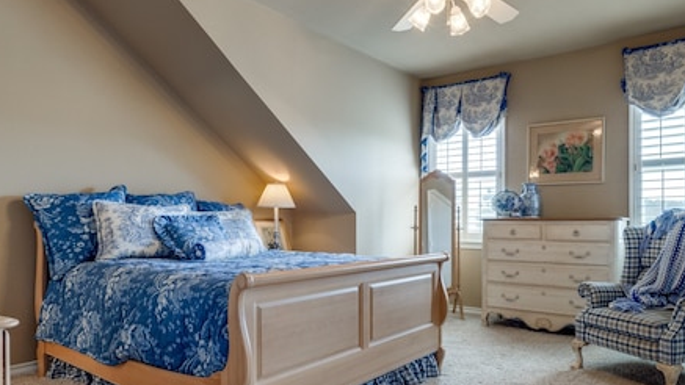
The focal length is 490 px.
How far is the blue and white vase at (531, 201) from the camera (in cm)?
456.2
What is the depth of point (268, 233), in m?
4.629
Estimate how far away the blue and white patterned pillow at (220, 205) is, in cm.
396.5
